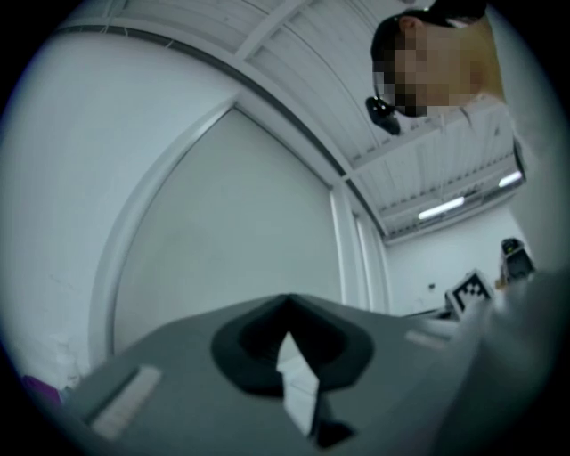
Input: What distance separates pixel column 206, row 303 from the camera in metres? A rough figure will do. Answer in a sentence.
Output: It's roughly 0.43 m from the lens.
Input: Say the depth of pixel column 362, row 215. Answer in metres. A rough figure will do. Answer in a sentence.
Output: It's about 2.31 m away.
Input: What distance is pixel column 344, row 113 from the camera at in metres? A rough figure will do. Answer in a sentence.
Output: The camera is 1.17 m from pixel column 344, row 113.
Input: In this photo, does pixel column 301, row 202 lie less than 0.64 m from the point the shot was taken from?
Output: nope
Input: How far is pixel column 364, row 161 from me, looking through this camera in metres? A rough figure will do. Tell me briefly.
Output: About 1.57 m.
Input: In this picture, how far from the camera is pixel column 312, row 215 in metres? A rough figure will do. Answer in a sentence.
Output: Its depth is about 1.19 m.
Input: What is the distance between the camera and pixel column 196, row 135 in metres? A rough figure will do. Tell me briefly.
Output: Roughly 0.58 m from the viewpoint.
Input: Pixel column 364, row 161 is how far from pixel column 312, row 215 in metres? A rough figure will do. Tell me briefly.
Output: About 1.22 m apart.
